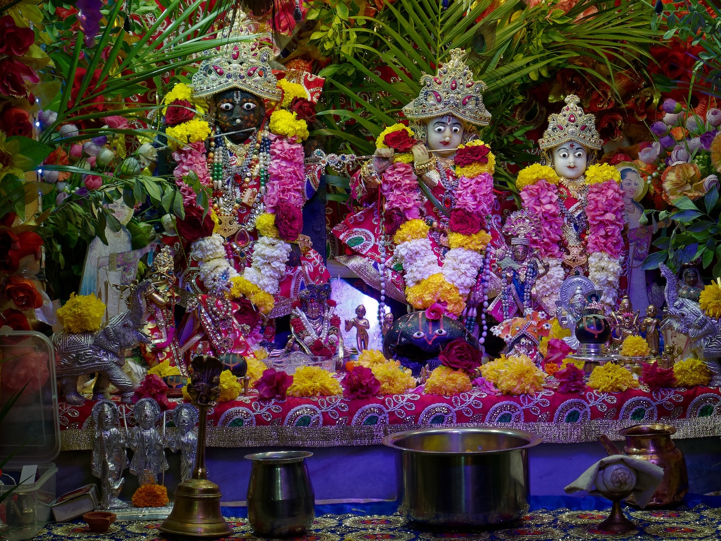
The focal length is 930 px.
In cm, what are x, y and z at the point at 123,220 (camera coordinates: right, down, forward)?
(-135, -29, 532)

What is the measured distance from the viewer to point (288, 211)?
5.27m

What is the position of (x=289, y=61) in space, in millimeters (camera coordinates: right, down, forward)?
(-471, -1396, 6236)

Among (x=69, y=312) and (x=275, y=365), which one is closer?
(x=69, y=312)

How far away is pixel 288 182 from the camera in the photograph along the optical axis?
5.37 m

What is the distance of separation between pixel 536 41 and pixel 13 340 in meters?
4.08

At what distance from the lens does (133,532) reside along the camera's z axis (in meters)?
3.40

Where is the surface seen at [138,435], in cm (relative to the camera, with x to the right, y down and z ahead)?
(-91, 68, 384)

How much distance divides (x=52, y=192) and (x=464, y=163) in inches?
110

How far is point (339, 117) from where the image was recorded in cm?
625

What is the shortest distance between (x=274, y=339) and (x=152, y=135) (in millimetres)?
2564

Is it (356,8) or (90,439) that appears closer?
(90,439)

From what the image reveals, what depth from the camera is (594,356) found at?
474 centimetres

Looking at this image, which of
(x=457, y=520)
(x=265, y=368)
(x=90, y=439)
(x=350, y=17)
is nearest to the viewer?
(x=457, y=520)

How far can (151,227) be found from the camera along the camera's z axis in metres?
3.92

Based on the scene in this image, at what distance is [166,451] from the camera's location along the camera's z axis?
161 inches

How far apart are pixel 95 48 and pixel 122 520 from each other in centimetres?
178

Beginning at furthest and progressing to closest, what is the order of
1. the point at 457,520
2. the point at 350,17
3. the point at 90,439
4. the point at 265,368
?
the point at 350,17 → the point at 265,368 → the point at 90,439 → the point at 457,520

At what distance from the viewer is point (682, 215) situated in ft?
14.7

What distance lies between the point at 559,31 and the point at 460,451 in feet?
10.9

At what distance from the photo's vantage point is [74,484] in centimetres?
407

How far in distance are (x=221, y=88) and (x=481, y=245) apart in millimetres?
1736

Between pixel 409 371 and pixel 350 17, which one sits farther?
pixel 350 17
